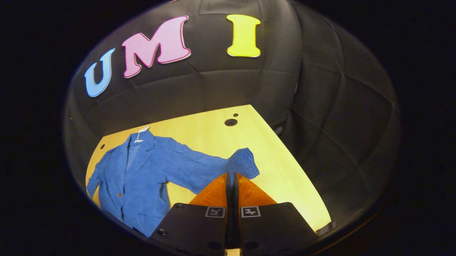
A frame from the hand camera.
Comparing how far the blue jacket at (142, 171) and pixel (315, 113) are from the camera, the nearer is the blue jacket at (142, 171).
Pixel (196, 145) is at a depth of 37 centimeters.
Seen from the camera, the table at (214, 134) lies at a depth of 41 centimeters.
